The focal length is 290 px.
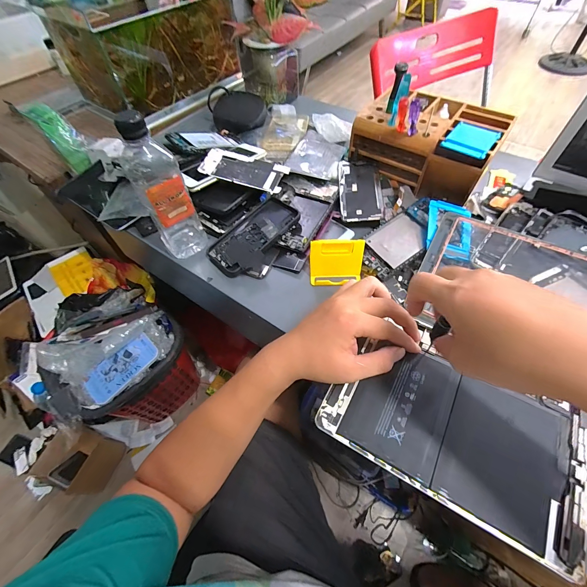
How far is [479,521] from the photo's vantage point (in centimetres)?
25.7

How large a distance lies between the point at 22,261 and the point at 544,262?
164.8 centimetres

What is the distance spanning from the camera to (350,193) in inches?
19.19

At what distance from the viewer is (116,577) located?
238 millimetres

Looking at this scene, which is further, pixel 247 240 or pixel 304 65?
pixel 304 65

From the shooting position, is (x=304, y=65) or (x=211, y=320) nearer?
(x=211, y=320)

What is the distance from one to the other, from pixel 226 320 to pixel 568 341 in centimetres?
69.1

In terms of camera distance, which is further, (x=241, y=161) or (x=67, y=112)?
(x=67, y=112)

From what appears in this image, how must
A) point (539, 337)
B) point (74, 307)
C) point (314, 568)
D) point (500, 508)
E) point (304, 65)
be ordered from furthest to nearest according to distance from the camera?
point (304, 65) → point (74, 307) → point (314, 568) → point (500, 508) → point (539, 337)

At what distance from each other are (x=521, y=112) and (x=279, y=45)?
2202 millimetres

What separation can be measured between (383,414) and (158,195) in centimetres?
35.8

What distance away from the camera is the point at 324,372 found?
11.87 inches

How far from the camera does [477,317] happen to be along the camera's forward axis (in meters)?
0.204

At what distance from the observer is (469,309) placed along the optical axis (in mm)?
210

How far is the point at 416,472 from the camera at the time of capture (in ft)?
0.906

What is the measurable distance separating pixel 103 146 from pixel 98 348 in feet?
1.516

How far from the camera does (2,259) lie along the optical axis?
116.8cm

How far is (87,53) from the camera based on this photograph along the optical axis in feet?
1.917

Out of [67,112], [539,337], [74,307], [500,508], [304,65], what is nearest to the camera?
[539,337]

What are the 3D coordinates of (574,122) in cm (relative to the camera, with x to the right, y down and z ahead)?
(41.9, -25.4, 43.9)

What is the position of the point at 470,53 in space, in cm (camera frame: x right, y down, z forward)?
(51.2, -69.6, 85.5)

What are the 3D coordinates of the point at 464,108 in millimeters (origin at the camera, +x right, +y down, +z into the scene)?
(269, -291, 465)

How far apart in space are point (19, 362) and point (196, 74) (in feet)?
3.168
